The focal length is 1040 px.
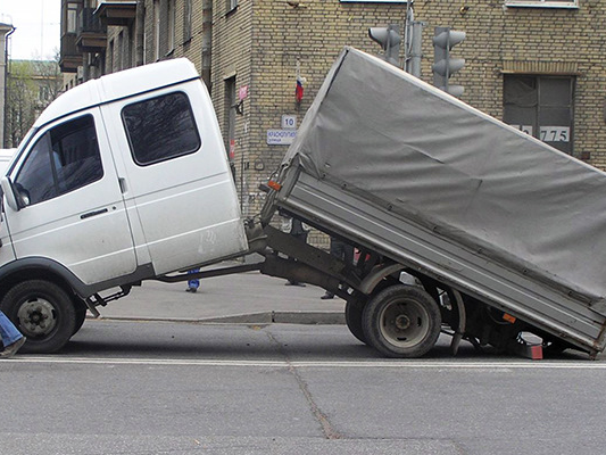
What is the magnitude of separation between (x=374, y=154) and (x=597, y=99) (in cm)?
1165

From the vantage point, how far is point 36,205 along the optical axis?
901 centimetres

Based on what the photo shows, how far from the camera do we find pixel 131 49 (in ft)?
109

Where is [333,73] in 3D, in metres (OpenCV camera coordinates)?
(0.26, -1.32, 8.89)

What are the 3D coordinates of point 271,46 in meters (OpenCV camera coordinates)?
(-0.59, -3.36, 19.24)

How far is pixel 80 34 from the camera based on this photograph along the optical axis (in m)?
37.8

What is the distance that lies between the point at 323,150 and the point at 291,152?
343 mm

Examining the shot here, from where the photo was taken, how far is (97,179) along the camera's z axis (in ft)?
29.3

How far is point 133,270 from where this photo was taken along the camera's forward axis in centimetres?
901

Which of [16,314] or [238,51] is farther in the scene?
[238,51]

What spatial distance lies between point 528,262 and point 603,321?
869mm

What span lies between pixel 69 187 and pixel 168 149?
0.93m

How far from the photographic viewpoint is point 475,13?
19.2 metres

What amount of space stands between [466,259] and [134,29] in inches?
988

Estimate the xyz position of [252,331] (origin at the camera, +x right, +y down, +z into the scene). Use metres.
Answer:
(-0.57, 1.19, 11.88)

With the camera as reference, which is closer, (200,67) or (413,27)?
(413,27)

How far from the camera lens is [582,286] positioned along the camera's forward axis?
9046 millimetres

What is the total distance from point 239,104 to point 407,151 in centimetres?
1133

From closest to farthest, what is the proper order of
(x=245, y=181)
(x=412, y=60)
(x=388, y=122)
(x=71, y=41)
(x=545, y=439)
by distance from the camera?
(x=545, y=439) < (x=388, y=122) < (x=412, y=60) < (x=245, y=181) < (x=71, y=41)

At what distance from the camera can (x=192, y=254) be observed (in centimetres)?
897

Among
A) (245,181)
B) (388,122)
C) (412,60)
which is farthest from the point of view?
(245,181)

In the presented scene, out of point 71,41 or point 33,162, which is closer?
point 33,162

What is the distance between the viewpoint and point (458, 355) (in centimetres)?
982
